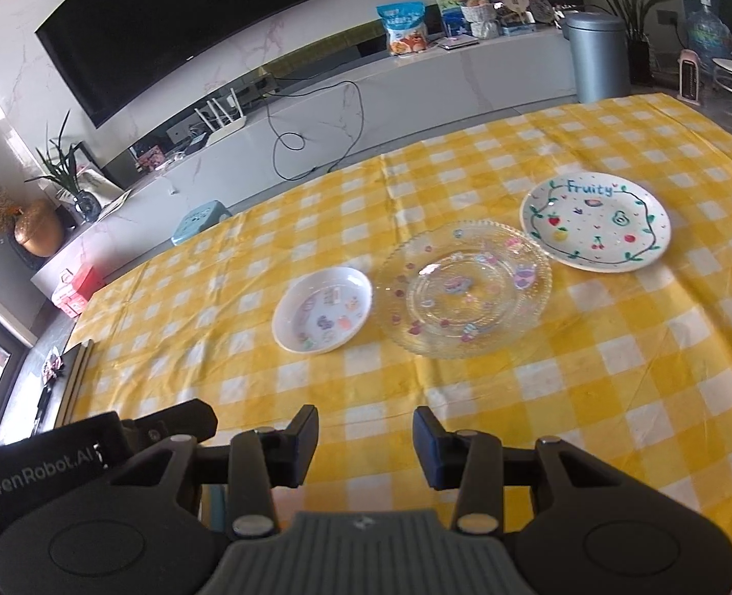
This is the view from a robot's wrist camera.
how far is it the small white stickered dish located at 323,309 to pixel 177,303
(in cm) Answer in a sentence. Going straight from the small white stickered dish located at 323,309 to pixel 177,303 covers 24.2 cm.
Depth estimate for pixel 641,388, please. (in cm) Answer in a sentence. By my estimate, pixel 641,388 is 19.9 cm from the camera.
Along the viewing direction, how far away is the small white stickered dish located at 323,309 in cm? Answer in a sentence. The distance from the camera to the small white stickered dish located at 323,309 is 34.9 cm.
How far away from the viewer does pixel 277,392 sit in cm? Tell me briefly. Pixel 277,392 lies at roughly 30.7 cm from the camera.
